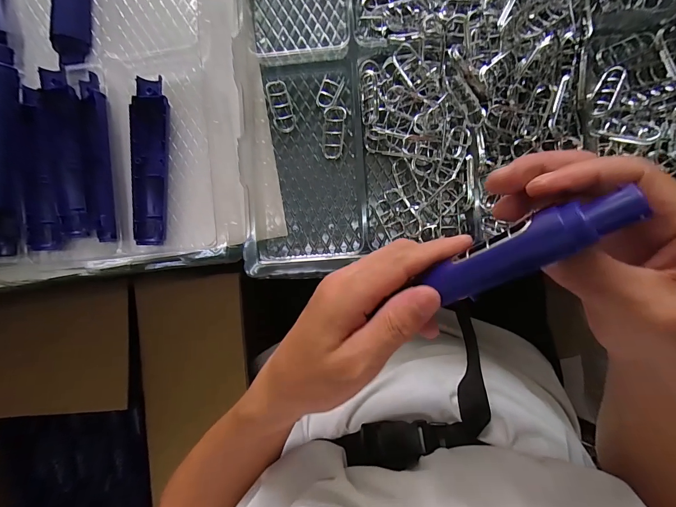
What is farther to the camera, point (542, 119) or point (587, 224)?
point (542, 119)

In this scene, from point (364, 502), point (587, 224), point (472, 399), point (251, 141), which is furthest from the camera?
point (251, 141)

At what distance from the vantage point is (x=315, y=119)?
0.348 meters

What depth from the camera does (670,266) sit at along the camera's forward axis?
0.160 m

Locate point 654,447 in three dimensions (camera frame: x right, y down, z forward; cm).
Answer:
(23.9, 14.7, 25.3)

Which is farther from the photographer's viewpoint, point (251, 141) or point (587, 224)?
point (251, 141)

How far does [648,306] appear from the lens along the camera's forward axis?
0.155 m

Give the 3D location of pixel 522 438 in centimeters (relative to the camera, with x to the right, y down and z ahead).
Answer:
(15.8, 15.9, 28.7)

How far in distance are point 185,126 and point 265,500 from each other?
1.181 ft

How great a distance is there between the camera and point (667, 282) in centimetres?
15.9

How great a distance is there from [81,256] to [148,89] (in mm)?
193

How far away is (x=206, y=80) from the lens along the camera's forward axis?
0.339 m

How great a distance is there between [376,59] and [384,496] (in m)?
0.384

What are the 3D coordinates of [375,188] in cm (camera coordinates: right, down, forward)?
(3.7, -6.6, 33.9)

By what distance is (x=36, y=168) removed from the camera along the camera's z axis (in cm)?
34.9

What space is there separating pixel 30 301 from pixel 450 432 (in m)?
0.849

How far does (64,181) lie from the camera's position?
35.3 cm

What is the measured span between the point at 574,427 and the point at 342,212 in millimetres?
365

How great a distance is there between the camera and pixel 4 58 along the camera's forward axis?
13.57 inches

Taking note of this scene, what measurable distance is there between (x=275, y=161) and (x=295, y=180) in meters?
0.031

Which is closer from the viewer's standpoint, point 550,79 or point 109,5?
point 550,79

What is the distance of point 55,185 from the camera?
0.351 metres

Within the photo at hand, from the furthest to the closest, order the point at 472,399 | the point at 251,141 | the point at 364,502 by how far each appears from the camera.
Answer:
the point at 251,141 → the point at 472,399 → the point at 364,502
